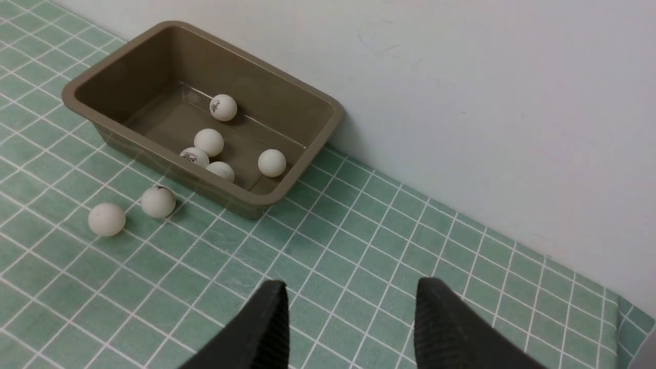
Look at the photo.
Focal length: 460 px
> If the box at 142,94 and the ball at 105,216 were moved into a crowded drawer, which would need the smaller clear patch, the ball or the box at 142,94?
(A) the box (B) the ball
B
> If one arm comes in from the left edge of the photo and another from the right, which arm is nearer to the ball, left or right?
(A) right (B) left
B
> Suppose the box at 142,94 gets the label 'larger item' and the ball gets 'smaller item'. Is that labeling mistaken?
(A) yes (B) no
B
